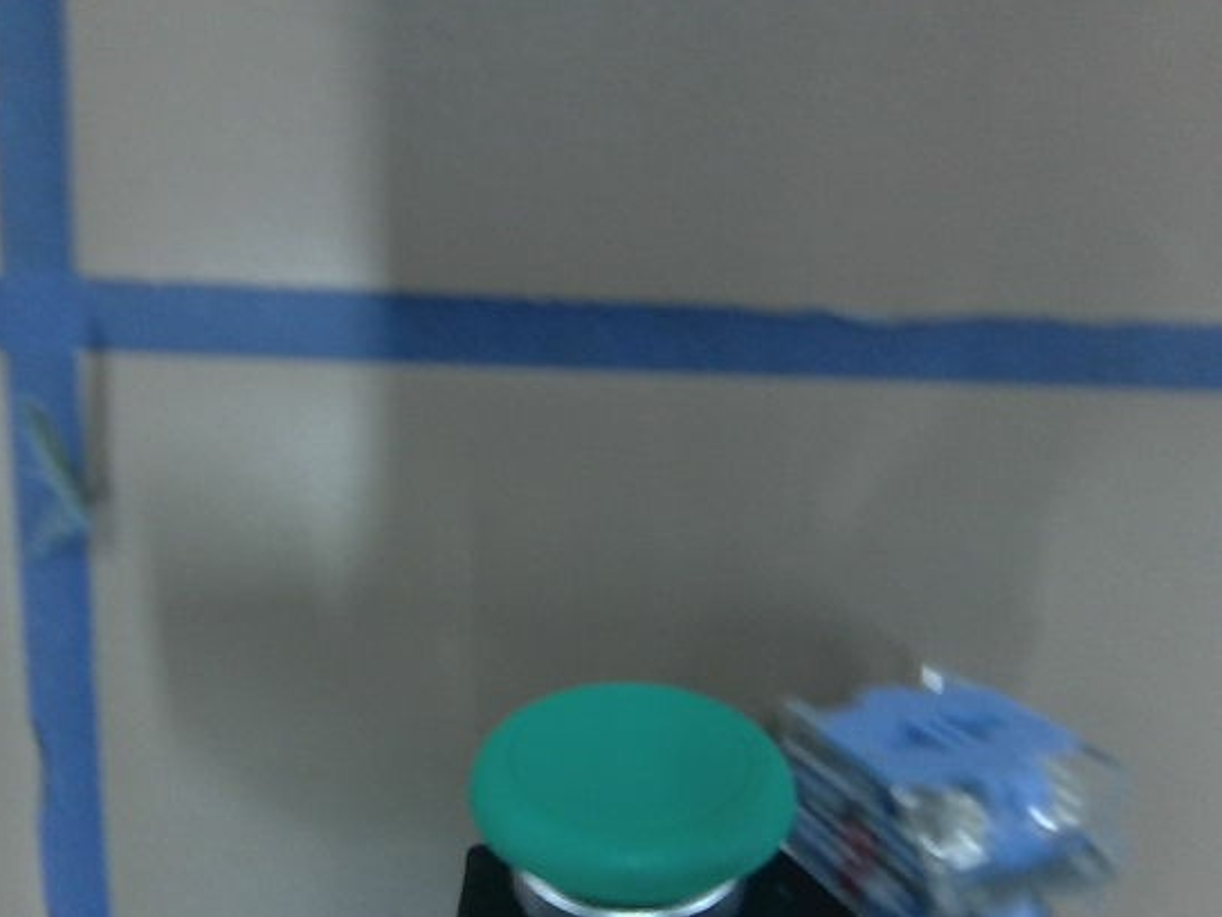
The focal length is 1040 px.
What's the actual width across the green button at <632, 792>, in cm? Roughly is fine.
roughly 4 centimeters

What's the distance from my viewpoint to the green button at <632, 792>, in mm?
roughly 126 millimeters

